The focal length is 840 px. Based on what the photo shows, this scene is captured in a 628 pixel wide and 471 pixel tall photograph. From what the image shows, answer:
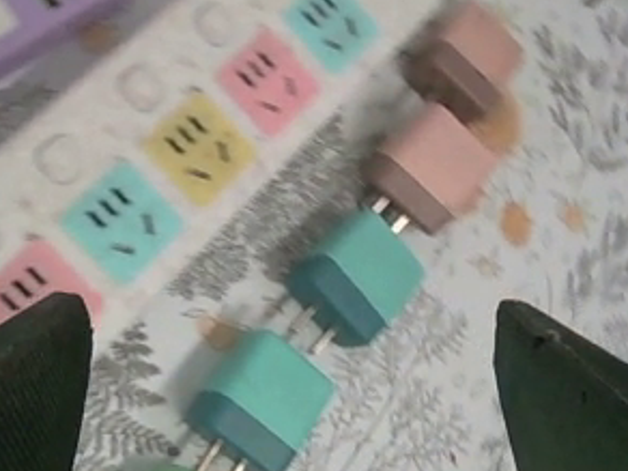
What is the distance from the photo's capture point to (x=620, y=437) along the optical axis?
93 millimetres

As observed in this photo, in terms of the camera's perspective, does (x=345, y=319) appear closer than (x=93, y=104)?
No

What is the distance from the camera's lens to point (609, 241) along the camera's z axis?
45.1cm

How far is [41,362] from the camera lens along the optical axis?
0.120 meters

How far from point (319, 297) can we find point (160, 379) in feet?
0.236

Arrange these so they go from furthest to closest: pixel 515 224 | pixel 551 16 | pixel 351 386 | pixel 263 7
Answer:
pixel 551 16 > pixel 515 224 > pixel 351 386 > pixel 263 7

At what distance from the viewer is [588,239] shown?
1.461 ft

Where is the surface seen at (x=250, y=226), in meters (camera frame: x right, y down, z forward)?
(-0.027, -0.004, 0.360)

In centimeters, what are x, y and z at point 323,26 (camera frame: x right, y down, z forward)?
(0.4, -8.8, 35.4)

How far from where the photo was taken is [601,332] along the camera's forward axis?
440 mm

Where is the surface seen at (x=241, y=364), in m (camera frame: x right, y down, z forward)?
(-0.028, 0.049, 0.325)

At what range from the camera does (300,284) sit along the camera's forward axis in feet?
1.157

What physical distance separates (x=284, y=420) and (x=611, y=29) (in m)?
0.298

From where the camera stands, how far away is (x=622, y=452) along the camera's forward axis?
9.3 cm

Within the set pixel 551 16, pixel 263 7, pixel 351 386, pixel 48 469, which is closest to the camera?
pixel 48 469

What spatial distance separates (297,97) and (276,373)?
0.111 metres

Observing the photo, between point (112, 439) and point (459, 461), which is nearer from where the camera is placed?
point (112, 439)

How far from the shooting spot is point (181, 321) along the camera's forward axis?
34.1 centimetres

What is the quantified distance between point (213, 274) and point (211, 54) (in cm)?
9.0

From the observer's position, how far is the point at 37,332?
0.396 feet

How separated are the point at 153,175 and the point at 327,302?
0.291 feet

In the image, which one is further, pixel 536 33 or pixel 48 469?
pixel 536 33

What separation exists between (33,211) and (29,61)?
6.8 cm
